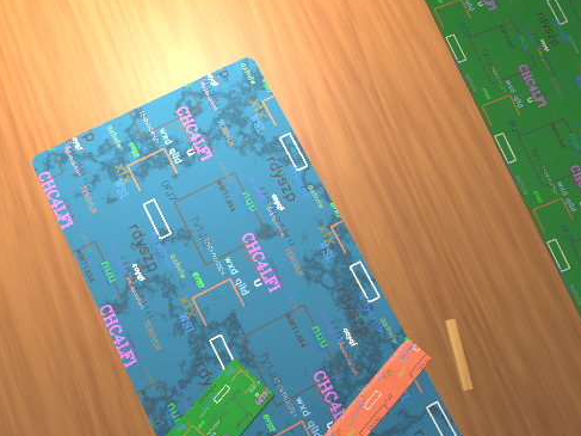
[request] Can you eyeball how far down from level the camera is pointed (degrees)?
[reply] 75
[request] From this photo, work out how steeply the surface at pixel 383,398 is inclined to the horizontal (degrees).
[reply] 0
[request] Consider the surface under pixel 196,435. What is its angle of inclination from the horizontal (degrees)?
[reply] 0
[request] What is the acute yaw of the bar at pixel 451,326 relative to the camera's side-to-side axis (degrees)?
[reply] 79
